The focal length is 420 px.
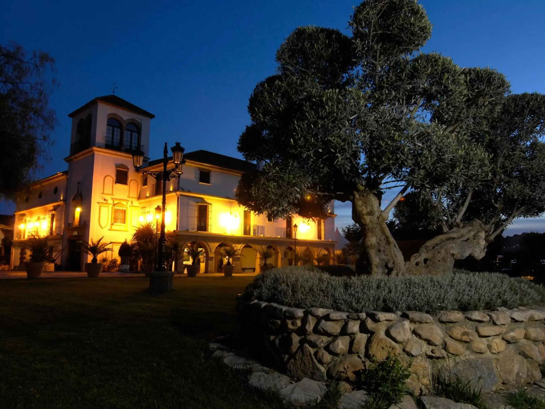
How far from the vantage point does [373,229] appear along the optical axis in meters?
7.29

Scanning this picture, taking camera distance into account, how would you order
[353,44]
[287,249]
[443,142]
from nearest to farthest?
[443,142] → [353,44] → [287,249]

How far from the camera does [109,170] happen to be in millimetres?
34099

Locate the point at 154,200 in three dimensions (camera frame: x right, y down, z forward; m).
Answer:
(-9.47, -0.33, 33.47)

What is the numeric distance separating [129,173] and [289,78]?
30550 mm

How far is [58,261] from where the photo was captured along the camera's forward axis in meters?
35.5

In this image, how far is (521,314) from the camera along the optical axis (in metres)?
4.71

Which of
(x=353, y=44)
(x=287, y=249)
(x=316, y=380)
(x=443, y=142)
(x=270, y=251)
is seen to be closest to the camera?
(x=316, y=380)

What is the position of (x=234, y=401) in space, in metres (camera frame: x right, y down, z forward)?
(-0.37, 1.89, 4.03)

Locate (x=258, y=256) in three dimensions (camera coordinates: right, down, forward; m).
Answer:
(-1.33, 5.02, 39.97)

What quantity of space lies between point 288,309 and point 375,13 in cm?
504

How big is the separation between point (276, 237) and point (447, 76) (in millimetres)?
31623

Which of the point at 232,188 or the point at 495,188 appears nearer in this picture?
the point at 495,188

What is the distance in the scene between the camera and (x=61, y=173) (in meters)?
37.5

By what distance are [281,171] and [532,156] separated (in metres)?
5.24

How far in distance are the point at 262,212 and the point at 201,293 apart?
6.53 metres

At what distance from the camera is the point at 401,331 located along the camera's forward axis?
426cm

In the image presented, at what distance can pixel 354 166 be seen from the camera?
6.59 meters

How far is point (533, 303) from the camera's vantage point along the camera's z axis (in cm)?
540

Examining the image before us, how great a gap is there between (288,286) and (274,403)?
5.84ft

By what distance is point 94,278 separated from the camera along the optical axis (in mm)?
20863

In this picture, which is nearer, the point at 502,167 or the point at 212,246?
the point at 502,167

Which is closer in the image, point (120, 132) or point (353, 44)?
point (353, 44)
